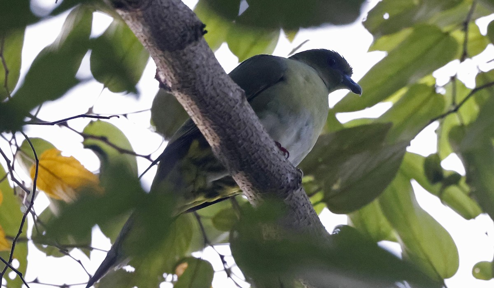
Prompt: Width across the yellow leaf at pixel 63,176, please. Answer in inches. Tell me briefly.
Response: Somewhere near 1.6 in.

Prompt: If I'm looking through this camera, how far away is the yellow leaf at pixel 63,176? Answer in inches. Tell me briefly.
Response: 27.8 in or so.

